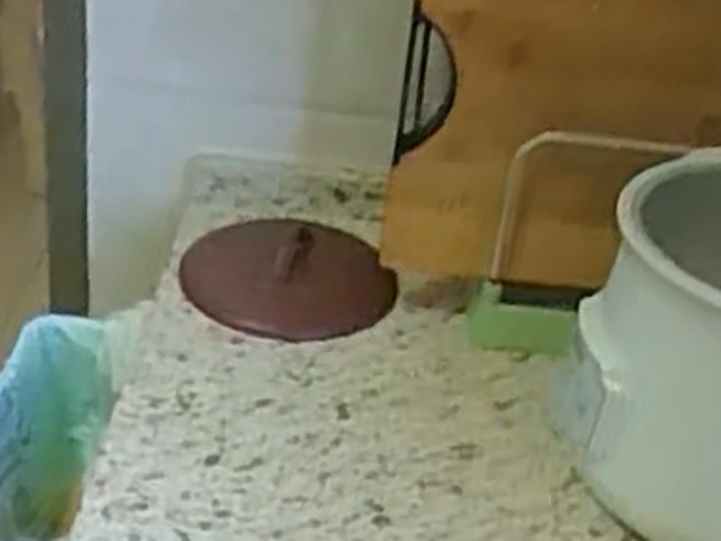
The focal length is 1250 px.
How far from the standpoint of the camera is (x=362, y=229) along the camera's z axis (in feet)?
3.579

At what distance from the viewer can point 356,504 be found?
0.774 meters

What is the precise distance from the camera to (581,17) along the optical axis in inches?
36.12

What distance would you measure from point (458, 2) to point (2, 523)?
19.83 inches

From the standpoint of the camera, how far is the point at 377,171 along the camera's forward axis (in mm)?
1078

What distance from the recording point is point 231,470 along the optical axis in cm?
79.3

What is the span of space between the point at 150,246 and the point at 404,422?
42.4cm

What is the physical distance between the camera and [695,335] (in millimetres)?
668

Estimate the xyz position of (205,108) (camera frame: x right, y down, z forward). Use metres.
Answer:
(-0.134, -0.140, 1.071)

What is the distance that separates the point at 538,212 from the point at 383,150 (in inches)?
7.72

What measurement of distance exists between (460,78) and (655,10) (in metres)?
0.147

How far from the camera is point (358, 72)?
992mm

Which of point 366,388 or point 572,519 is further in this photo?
point 366,388

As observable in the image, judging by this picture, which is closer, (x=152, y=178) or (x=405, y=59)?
(x=405, y=59)

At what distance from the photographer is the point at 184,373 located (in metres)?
0.877

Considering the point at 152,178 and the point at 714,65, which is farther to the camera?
the point at 152,178

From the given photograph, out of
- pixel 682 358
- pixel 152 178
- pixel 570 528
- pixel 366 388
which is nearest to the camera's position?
pixel 682 358

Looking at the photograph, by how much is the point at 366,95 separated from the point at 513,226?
0.586ft

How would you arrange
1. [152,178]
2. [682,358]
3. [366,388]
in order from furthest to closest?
[152,178], [366,388], [682,358]

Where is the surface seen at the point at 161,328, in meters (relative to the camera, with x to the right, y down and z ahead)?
(-0.147, 0.043, 0.913)

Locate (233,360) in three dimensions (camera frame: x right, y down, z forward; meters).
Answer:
(-0.091, 0.065, 0.893)

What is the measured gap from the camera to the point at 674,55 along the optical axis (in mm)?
948

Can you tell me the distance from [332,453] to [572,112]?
0.347 meters
